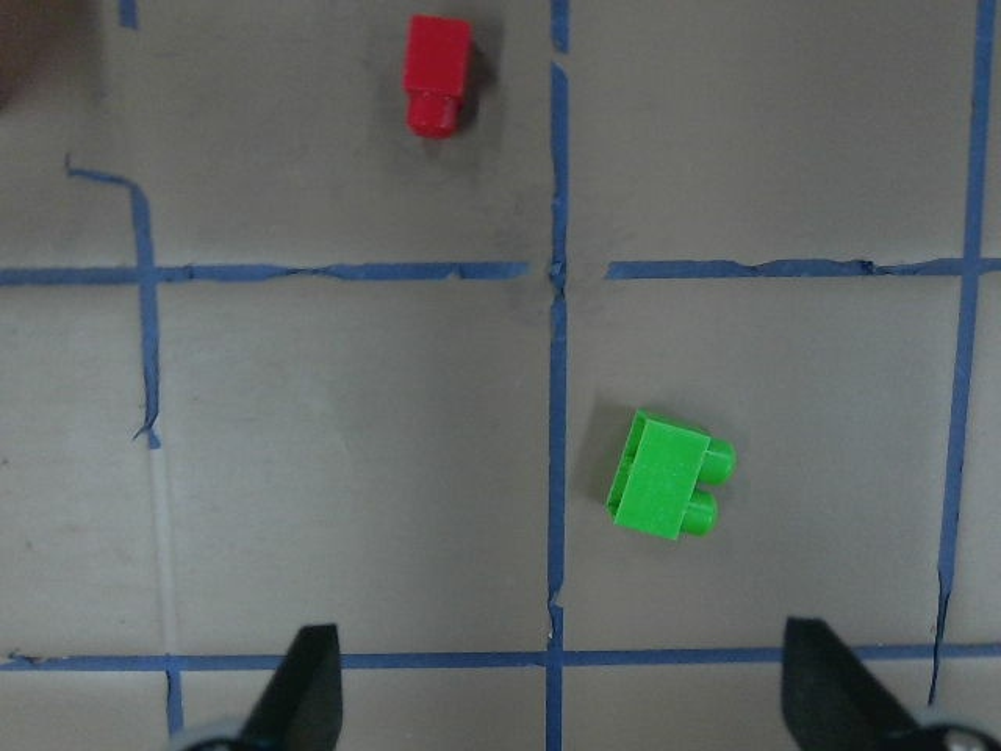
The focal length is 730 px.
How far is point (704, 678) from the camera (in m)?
0.454
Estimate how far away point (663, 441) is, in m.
0.401
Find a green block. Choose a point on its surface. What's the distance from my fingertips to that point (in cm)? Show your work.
Where the fingertips would meet: at (557, 637), depth ≈ 16.0 cm
Green block: at (654, 499), depth ≈ 40.5 cm
Ahead = object depth − fingertip depth = 40.5 − 16.0 = 24.5 cm
Right of the fingertips ≈ 7.2 cm
Down from the fingertips ≈ 1.1 cm
Straight-line distance = √(ahead² + right² + down²) = √(24.5² + 7.2² + 1.1²) = 25.6 cm
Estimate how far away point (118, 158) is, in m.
0.410
